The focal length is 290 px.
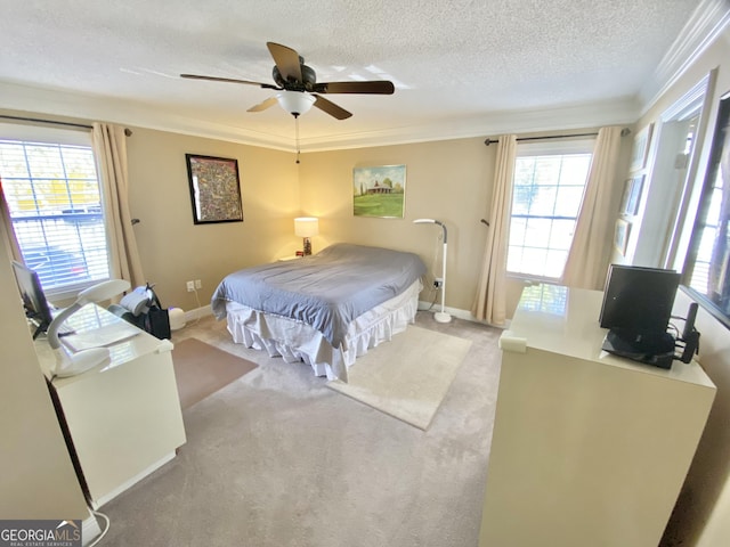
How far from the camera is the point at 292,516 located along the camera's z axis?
1.45 m

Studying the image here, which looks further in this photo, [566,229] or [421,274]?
[421,274]

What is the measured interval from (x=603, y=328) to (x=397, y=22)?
1.69 m

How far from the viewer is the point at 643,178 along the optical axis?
6.55 ft

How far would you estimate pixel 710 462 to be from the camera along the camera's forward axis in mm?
928

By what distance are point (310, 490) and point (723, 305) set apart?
1880mm

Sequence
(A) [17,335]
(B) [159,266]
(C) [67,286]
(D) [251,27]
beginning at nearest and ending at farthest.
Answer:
(A) [17,335] → (D) [251,27] → (C) [67,286] → (B) [159,266]

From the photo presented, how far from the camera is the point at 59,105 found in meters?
2.52

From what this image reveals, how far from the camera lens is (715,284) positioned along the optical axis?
0.98m

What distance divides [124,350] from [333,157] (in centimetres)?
366

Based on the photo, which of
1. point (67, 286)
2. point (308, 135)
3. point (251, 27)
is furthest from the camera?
point (308, 135)

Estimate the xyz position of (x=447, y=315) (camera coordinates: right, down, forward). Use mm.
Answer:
(1071, 539, 3816)

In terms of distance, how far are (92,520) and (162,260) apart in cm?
260

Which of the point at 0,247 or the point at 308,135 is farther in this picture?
the point at 308,135

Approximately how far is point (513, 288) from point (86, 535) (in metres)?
3.83

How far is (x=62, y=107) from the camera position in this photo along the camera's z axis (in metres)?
2.54

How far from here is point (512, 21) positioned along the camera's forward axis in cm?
147

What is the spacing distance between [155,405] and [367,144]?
370 centimetres

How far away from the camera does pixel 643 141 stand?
2127mm

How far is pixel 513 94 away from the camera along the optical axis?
8.21ft

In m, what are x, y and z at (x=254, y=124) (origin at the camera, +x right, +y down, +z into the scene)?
(-1.33, -1.80, 3.56)

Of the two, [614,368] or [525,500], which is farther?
[525,500]

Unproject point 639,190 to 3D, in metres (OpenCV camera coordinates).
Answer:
(1.91, -0.58, 2.05)
